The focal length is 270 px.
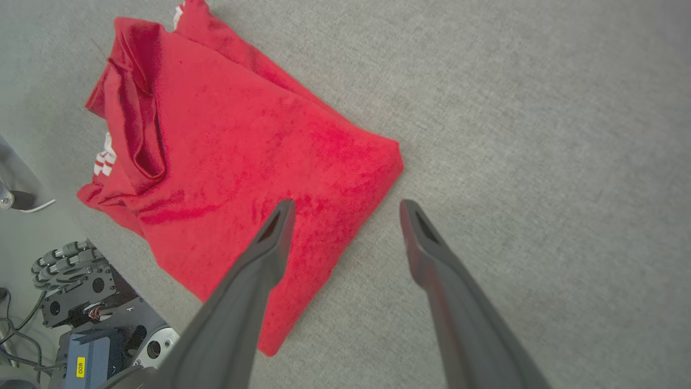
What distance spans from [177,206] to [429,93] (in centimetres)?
18.4

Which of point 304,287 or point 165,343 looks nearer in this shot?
point 304,287

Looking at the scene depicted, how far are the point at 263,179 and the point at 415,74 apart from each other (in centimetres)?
12.6

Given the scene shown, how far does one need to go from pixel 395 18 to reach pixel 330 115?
97mm

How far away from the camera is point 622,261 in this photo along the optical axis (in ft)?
0.494

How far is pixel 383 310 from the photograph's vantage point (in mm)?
169

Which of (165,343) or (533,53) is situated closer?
(533,53)

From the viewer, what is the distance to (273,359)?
187mm

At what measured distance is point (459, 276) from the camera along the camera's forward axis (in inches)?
2.90

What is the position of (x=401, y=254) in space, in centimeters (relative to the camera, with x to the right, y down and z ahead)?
(3.7, 4.0, 17.0)

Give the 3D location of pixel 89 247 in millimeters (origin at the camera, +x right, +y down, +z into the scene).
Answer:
(-435, 95, 439)

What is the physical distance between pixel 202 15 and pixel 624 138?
29.6cm

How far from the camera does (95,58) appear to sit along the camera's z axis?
0.772 feet

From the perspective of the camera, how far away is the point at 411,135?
17.7 cm

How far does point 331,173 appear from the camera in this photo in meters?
0.161

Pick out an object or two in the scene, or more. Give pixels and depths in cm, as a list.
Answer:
- garment (243, 151): 16.8 cm

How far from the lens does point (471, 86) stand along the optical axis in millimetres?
177

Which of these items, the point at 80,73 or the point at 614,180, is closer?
the point at 614,180
